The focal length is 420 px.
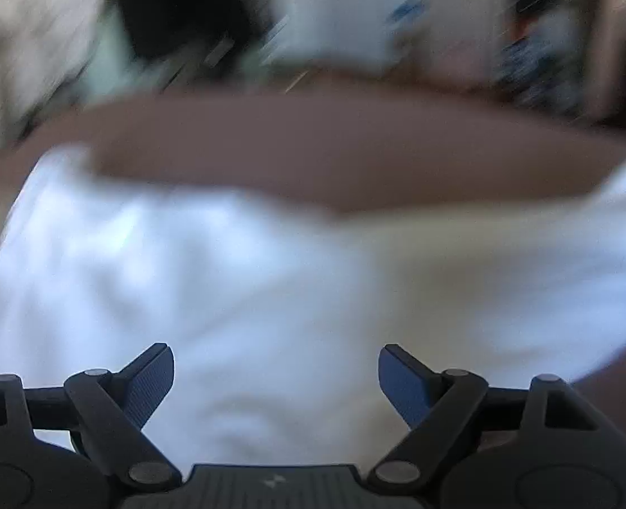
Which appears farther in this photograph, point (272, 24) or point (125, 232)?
point (272, 24)

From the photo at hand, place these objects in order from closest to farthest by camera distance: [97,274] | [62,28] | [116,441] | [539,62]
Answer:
[116,441], [97,274], [62,28], [539,62]

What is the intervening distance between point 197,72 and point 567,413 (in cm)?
185.4

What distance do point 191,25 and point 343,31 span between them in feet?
4.871

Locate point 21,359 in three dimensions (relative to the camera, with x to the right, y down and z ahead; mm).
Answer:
(-227, 81, 269)

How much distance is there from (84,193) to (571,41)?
259.4cm

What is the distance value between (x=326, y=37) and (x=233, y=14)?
1.352m

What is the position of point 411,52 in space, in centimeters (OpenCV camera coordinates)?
(64.9, -128.2, 244.8)

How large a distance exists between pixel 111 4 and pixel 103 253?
1.024 meters

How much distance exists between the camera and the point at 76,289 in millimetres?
320

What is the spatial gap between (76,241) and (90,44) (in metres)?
0.957

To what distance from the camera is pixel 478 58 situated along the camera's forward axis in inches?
87.95

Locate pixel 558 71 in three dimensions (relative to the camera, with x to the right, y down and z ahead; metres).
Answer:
(1.442, -1.059, 1.995)

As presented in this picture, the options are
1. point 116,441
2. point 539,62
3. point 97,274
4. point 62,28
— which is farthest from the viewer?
point 539,62

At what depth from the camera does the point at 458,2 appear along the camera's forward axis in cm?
212.8

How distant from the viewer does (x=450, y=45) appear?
7.531 feet

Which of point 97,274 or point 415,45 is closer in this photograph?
point 97,274

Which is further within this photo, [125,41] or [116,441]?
[125,41]

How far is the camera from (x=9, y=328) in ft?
0.960

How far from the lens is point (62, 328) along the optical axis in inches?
11.49

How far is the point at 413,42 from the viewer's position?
2.401m

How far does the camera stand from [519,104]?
7.245ft

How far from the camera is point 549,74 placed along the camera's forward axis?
6.656ft
